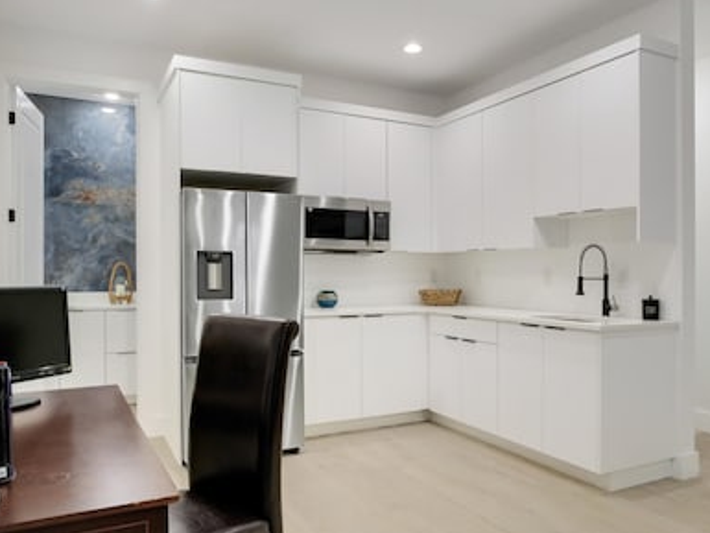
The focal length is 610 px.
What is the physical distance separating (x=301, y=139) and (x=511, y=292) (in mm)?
2023

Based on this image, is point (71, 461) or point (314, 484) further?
point (314, 484)

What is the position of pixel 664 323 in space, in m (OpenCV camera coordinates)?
(1.77, 0.33, 3.39)

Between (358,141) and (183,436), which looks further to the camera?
(358,141)

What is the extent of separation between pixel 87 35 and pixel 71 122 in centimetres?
197

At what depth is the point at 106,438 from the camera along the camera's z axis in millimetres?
1704

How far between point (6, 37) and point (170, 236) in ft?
5.50

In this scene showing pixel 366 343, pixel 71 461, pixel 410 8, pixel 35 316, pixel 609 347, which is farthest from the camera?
pixel 366 343

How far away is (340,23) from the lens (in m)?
4.03

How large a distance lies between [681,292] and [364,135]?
258 centimetres

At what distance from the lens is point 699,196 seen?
4.44 m

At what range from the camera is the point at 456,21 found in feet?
13.0

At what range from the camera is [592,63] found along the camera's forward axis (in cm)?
359

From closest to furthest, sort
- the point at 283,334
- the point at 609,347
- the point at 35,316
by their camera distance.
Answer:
1. the point at 283,334
2. the point at 35,316
3. the point at 609,347

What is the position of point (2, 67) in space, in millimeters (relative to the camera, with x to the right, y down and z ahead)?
(-2277, -1286, 4085)

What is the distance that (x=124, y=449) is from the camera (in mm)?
1591

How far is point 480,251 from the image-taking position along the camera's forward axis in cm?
512

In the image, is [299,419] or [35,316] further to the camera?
[299,419]

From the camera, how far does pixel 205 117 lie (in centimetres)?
403

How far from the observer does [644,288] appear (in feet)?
12.1

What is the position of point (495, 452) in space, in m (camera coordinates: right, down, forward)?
(0.93, 1.24, 3.95)

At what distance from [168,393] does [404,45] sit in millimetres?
2948

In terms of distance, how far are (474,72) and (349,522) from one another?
3652mm
